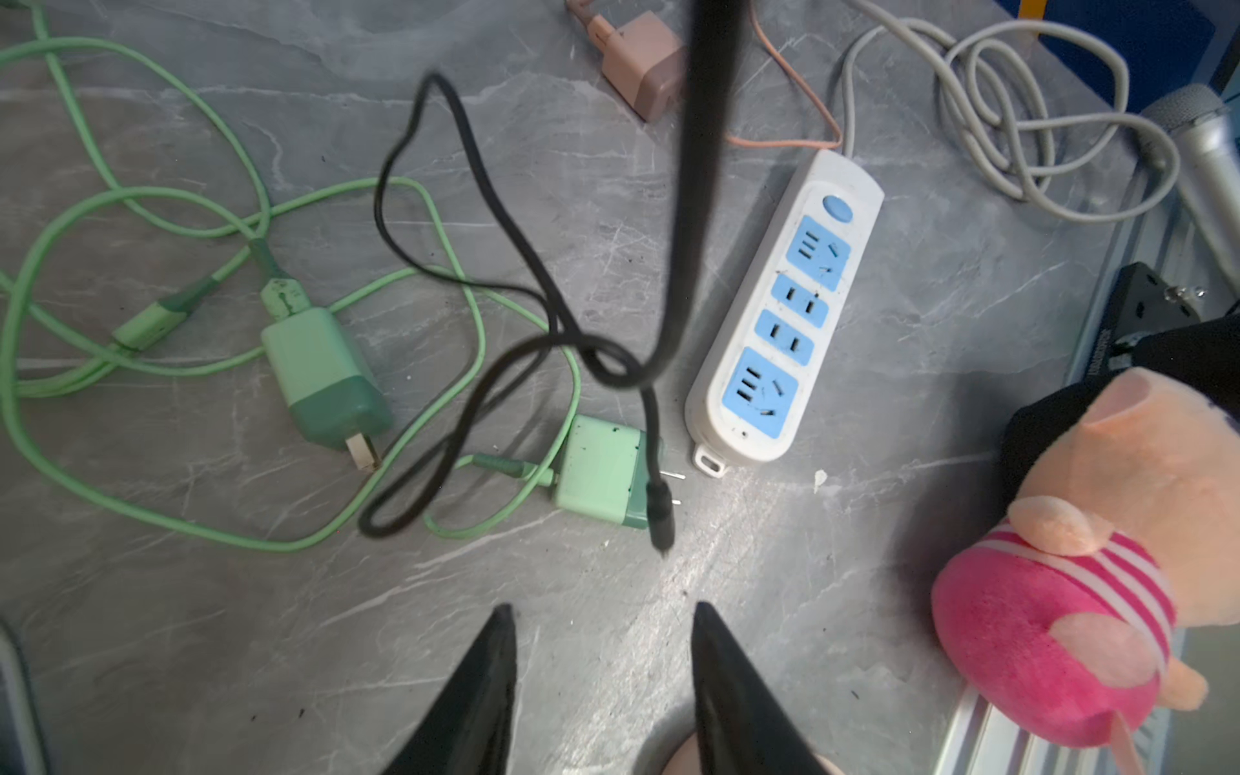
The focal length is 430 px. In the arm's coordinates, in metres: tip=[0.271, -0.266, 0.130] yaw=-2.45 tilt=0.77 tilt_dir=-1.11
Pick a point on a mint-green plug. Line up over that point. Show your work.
Mint-green plug: pixel (601, 469)
Spot straight below the gripper: (554, 564)
Offset right in the picture ≈ 0.017 m
Offset up in the picture ≈ 0.039 m
Picture right, in the arm's axes = (cos(yaw), sin(yaw)) = (cos(-2.45), sin(-2.45)) = (-0.770, -0.638)
Picture up, in the arm's axes = (-sin(yaw), cos(yaw)) = (0.638, -0.770)
Move = offset right * picture right + offset up * picture up = 0.017 * (-0.770, -0.638) + 0.039 * (0.638, -0.770) = (0.012, -0.041) m
Goal = tip + move = (0.271, -0.266) + (0.012, -0.041) = (0.283, -0.307) m
Length of the move = sqrt(0.012^2 + (-0.041)^2) = 0.043 m
Lined up already (within 0.02 m)? 0.043 >= 0.02, so no
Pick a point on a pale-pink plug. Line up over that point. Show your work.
Pale-pink plug: pixel (644, 64)
Spot straight below the gripper: (554, 564)
Offset right in the picture ≈ 0.042 m
Offset up in the picture ≈ 0.257 m
Picture right, in the arm's axes = (cos(yaw), sin(yaw)) = (cos(-2.45), sin(-2.45)) = (-0.770, -0.638)
Picture up, in the arm's axes = (-sin(yaw), cos(yaw)) = (0.638, -0.770)
Move = offset right * picture right + offset up * picture up = 0.042 * (-0.770, -0.638) + 0.257 * (0.638, -0.770) = (0.132, -0.225) m
Goal = tip + move = (0.271, -0.266) + (0.132, -0.225) = (0.403, -0.491) m
Length of the move = sqrt(0.132^2 + (-0.225)^2) = 0.261 m
Lined up already (within 0.02 m)? 0.261 >= 0.02, so no
